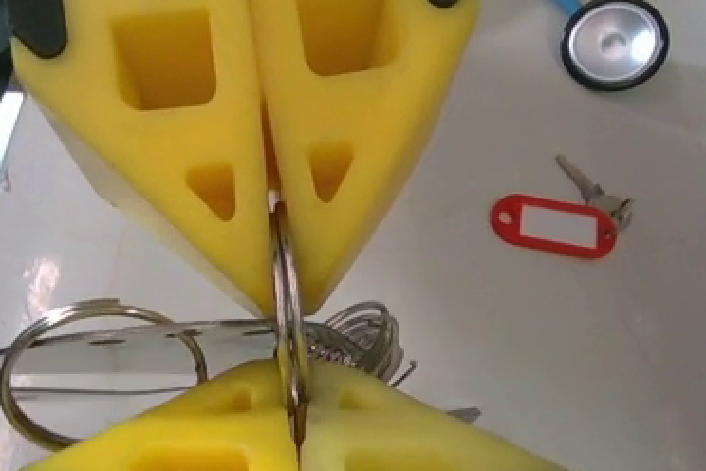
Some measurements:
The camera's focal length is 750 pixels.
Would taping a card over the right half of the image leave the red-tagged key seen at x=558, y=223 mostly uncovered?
No

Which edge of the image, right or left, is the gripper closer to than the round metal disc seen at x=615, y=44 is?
Left

